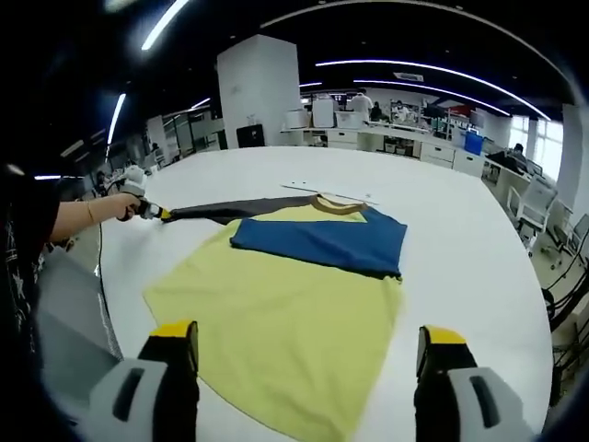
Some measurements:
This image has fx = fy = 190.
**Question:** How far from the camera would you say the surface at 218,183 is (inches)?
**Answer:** 26.7 inches

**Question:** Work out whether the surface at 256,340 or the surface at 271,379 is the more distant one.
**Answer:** the surface at 256,340

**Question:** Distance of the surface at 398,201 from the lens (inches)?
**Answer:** 17.9 inches

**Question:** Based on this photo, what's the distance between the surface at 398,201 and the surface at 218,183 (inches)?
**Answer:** 24.7 inches

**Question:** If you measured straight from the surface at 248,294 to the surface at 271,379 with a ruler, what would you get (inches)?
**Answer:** 4.9 inches

